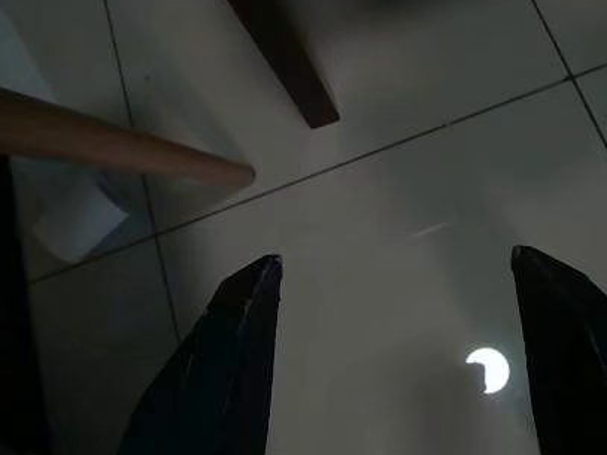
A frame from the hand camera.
Query: Give me the depth of point (x=287, y=149). Roughly is fine. Reply in plain English.
Result: 31 inches or so.
Query: How far apart, point to point, are the slanting light wooden leg near (x=48, y=132) and point (x=287, y=149)? Roughly is fine. Reply in plain English.
Result: Straight line: 15 inches.
Query: How much distance separates the camera from the slanting light wooden leg near (x=48, y=132)? Roughly is fine. Reply in plain English.
Result: 17 inches from the camera.
Query: Checking: how far is point (x=184, y=293) from my camera right now? Roughly is fine. Reply in plain English.
Result: Approximately 31 inches.
Query: How much extra depth does point (x=130, y=190) have over point (x=269, y=38)? Roughly is fine. Reply in plain English.
Result: My estimate is 12 inches.
Query: Depth-wise, how much farther is point (x=63, y=308) than point (x=603, y=91)? Roughly is fine. Reply in plain English.
Result: That's about 7 inches.
Query: distance from camera to point (x=137, y=413)? Roughly is fine. Reply in plain English.
Result: Roughly 3 inches.
Query: Can you measure point (x=269, y=38) to point (x=137, y=413)? Roughly is fine. Reply in plain English.
Result: Just about 20 inches.
